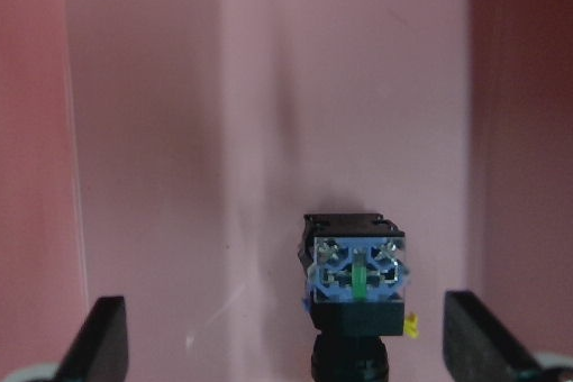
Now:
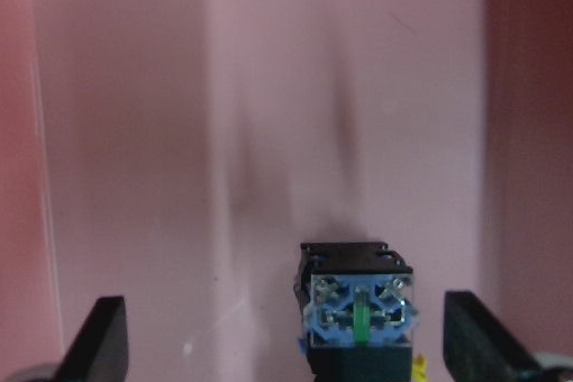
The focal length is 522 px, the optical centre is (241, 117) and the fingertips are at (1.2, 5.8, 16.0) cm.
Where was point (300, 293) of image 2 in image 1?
[304, 258]
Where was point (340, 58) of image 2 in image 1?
[341, 49]
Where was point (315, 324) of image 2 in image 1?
[317, 282]
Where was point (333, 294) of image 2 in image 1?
[333, 256]
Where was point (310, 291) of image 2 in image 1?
[313, 253]
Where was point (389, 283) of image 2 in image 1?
[383, 246]
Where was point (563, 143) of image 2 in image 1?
[543, 125]
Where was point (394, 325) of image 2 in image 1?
[388, 283]
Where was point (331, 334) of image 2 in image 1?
[332, 291]
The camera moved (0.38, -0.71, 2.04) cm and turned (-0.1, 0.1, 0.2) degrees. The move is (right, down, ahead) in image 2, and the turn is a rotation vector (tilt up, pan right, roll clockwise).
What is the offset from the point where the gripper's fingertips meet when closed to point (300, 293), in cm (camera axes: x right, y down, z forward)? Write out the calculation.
Match in image 1: (304, 258)
Lens distortion: small
Corrected for the turn = (304, 258) rotated by (0.1, -0.1, -0.2) degrees = (304, 257)
Parallax in y = 257 - 293 = -36 px
Pixels from centre = 257 - 117 = 140 px
Depth = (focal length * move down - pixels from centre * move ahead) / parallax = (522 * (-0.71) - 140 * 2.04) / (-36) = (-370.62 - 285.6) / (-36) = -656.22 / (-36) = 18.2 cm
Right of the camera = (x - centre x) * depth / focal length = (300 - 241) * 18.2 / 522 = 2.1 cm
Down from the camera = (y - centre y) * depth / focal length = (293 - 117) * 18.2 / 522 = 6.1 cm
Offset = (right, down, depth) - fingertips = (2.1, 6.1, 18.2) - (1.2, 5.8, 16.0) = (0.9, 0.3, 2.2) cm
Between the fingers? no
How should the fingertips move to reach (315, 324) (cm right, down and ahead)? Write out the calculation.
Match in image 1: (317, 282)
Lens distortion: small
Corrected for the turn = (317, 282) rotated by (0.1, -0.1, -0.2) degrees = (317, 281)
Parallax in y = 281 - 324 = -43 px
Pixels from centre = 281 - 117 = 164 px
Depth = (focal length * move down - pixels from centre * move ahead) / parallax = (522 * (-0.71) - 164 * 2.04) / (-43) = (-370.62 - 334.56) / (-43) = -705.18 / (-43) = 16.4 cm
Right of the camera = (x - centre x) * depth / focal length = (315 - 241) * 16.4 / 522 = 2.3 cm
Down from the camera = (y - centre y) * depth / focal length = (324 - 117) * 16.4 / 522 = 6.5 cm
Offset = (right, down, depth) - fingertips = (2.3, 6.5, 16.4) - (1.2, 5.8, 16.0) = (1.1, 0.7, 0.4) cm
Between the fingers? yes
